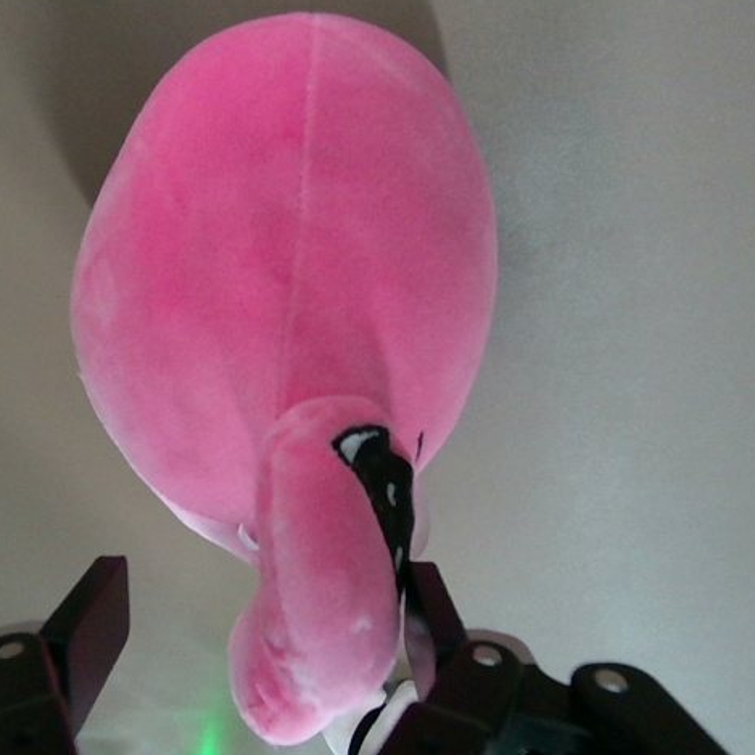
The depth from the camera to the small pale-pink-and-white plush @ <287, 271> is 14.7 centimeters.
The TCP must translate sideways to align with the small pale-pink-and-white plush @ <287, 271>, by 0.6 centimeters right.
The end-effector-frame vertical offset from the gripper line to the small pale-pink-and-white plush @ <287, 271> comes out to 8.8 centimeters up.
